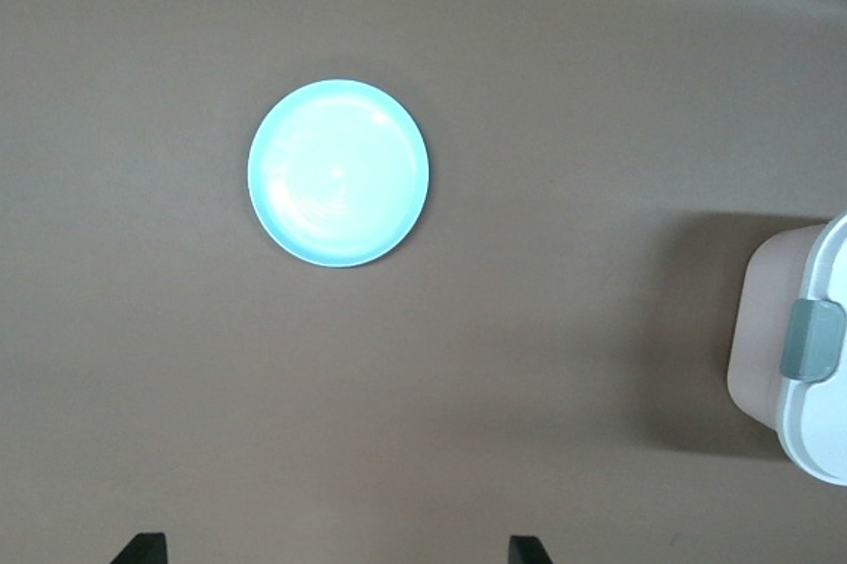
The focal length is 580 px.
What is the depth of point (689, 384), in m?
0.622
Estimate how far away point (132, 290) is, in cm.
64.0
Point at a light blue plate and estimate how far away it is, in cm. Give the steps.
Location: (336, 175)
Edges: (338, 81), (338, 266)
Size in pixels = 266 − 81 = 185 px
Physical size ≈ 18.5 cm
Distance = focal length × physical size ÷ size in pixels = 580 × 18.5 ÷ 185 = 58.0 cm
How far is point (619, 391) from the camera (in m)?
0.627
